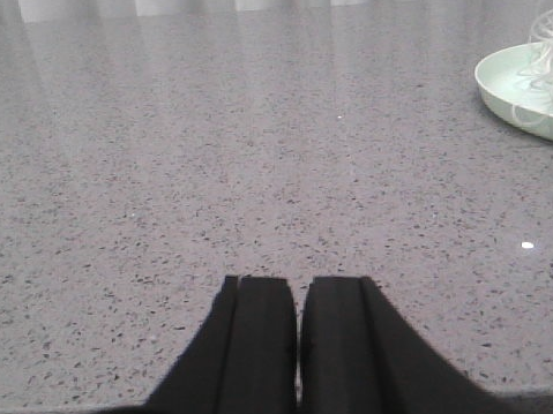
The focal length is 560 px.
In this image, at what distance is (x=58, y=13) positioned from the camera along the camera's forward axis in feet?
2.549

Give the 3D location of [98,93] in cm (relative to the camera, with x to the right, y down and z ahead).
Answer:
(-14.9, -9.5, 48.1)

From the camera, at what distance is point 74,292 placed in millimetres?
247

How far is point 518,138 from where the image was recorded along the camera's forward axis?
0.345 m

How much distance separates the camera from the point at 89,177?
1.129 ft

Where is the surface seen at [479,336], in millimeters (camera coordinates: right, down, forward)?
(74, 47, 205)

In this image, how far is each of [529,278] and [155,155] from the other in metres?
0.234

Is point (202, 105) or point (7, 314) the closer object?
point (7, 314)

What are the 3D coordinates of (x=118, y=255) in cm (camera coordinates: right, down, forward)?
(-7.3, 2.2, 26.9)

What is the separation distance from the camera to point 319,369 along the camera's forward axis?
0.088m

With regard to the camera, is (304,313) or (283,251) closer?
(304,313)

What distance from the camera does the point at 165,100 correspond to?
45.4cm

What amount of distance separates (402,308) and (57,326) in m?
0.135

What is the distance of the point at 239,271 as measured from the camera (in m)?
0.250

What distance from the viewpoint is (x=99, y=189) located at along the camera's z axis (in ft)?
1.077

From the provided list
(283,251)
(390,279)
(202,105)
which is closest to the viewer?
(390,279)

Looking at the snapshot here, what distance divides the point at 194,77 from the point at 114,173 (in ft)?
0.612

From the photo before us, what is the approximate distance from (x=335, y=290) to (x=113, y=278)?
16.7 centimetres

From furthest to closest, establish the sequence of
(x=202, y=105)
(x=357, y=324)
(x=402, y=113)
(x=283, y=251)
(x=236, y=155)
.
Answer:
(x=202, y=105) > (x=402, y=113) > (x=236, y=155) > (x=283, y=251) > (x=357, y=324)

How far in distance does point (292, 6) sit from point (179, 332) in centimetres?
63.9

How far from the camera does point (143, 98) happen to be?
0.464m

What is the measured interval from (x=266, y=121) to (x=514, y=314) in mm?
233
